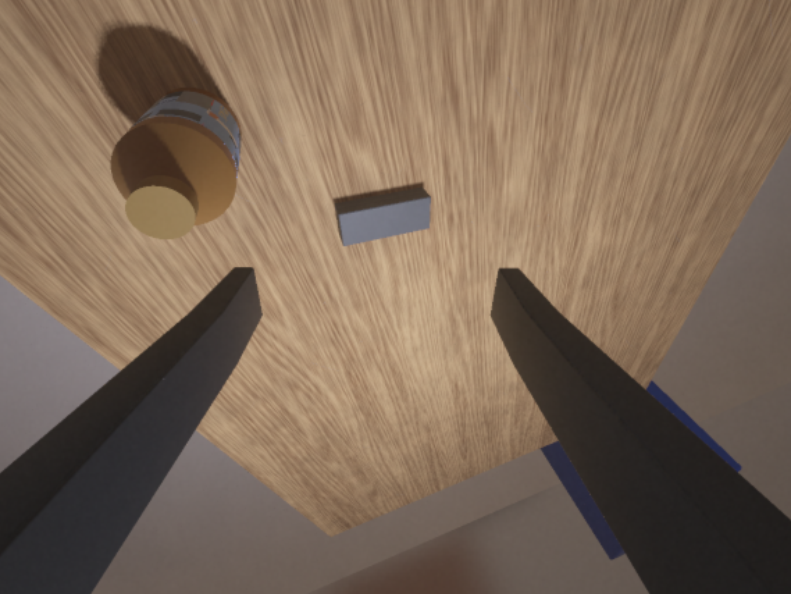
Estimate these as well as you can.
1. Still short of the block after the jaws advance 10 cm straight ahead?
Options: No | Yes
Yes
2. In your own frame, how far and which ways do you need to move to touch the bottle?
Options: 10.5 cm to the right, 2.2 cm down and 9.1 cm forward | 10.5 cm to the right, 2.2 cm up and 9.1 cm forward | 10.5 cm to the left, 2.2 cm up and 9.1 cm forward | 10.5 cm to the left, 2.2 cm down and 9.1 cm forward
10.5 cm to the left, 2.2 cm up and 9.1 cm forward
3. I need the distance between the fingertips and pixel (x=104, y=327).
Options: 102.0 cm | 38.9 cm | 63.0 cm | 24.0 cm
38.9 cm
4. Please estimate how far pixel (x=335, y=335) lies ahead of the gripper tips along its pointing axis.
Options: 6.3 cm | 58.1 cm | 13.2 cm | 27.7 cm
27.7 cm
